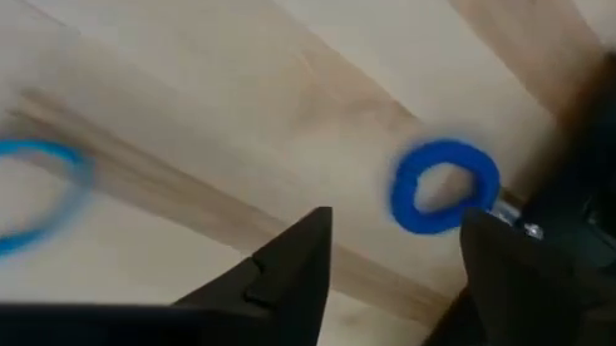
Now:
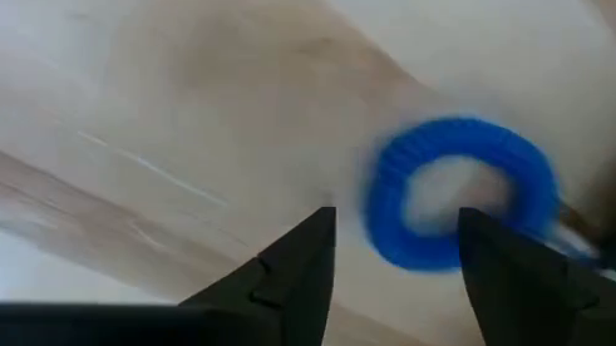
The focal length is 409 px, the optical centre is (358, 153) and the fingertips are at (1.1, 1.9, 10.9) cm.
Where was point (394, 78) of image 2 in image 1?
[407, 119]
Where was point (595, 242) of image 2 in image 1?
[519, 208]
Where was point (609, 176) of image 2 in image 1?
[526, 168]
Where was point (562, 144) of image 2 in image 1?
[501, 151]
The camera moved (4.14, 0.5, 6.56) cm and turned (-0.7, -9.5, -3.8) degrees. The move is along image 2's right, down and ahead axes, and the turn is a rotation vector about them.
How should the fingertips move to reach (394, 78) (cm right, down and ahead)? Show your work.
In image 1: (407, 119)
Lens distortion: small
Without the rotation = (407, 119) rotated by (0.7, 9.5, 3.8) degrees = (480, 118)
Disparity in x = 480 − 394 = 86 px
Pixels from centre = 480 − 358 = 122 px
Depth = (focal length × move right − pixels from centre × move ahead) / disparity = (409 × 4.14 − 122 × 6.56) / 86 = (1693.26 − 800.32) / 86 = 892.94 / 86 = 10.4 cm
Right of the camera = (x − centre x) × depth / focal length = (394 − 358) × 10.4 / 409 = 0.9 cm
Down from the camera = (y − centre y) × depth / focal length = (78 − 153) × 10.4 / 409 = -1.9 cm
Offset = (right, down, depth) − fingertips = (0.9, -1.9, 10.4) − (1.1, 1.9, 10.9) = (-0.2, -3.8, -0.5) cm
Between the fingers? no
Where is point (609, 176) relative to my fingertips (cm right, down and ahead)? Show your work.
In image 1: (526, 168)
Lens distortion: small
Without the rotation = (526, 168) rotated by (0.7, 9.5, 3.8) degrees = (610, 179)
Disparity in y = 179 − 176 = 3 px, too small to triangulate
Depth ≈ 13.0 cm
Right of the camera = (x − centre x) × depth / focal length = (609 − 358) × 13.0 / 409 = 8.0 cm
Down from the camera = (y − centre y) × depth / focal length = (176 − 153) × 13.0 / 409 = 0.7 cm
Offset = (right, down, depth) − fingertips = (8.0, 0.7, 13.0) − (1.1, 1.9, 10.9) = (6.9, -1.2, 2.1) cm
Between the fingers? no
